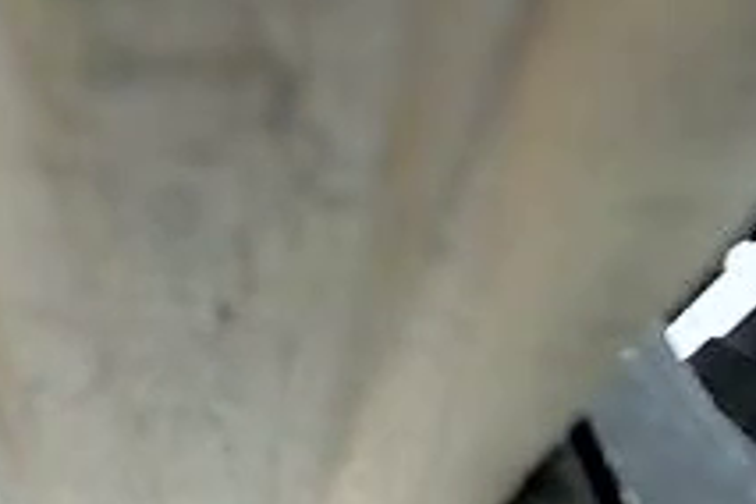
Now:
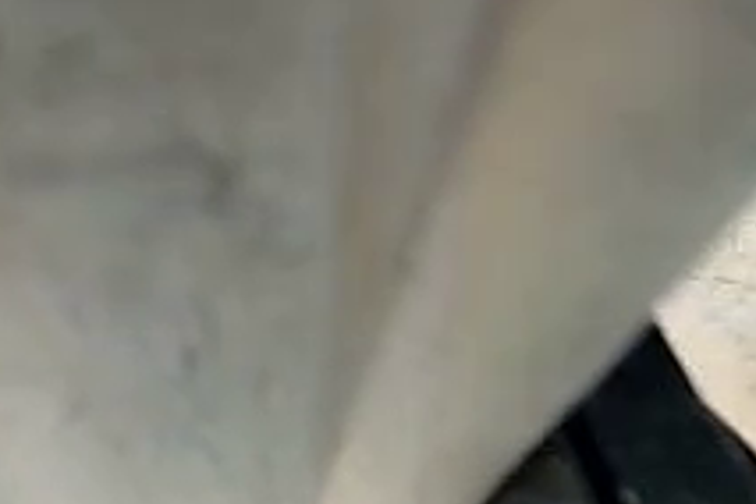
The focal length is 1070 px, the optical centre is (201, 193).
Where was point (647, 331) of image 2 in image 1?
on the gripper
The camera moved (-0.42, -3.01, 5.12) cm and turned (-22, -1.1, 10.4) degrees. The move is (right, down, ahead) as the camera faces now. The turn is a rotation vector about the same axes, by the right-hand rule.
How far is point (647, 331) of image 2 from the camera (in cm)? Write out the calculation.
Same point in image 1: it moves with the camera, so can't triangulate
Depth: about 6.8 cm
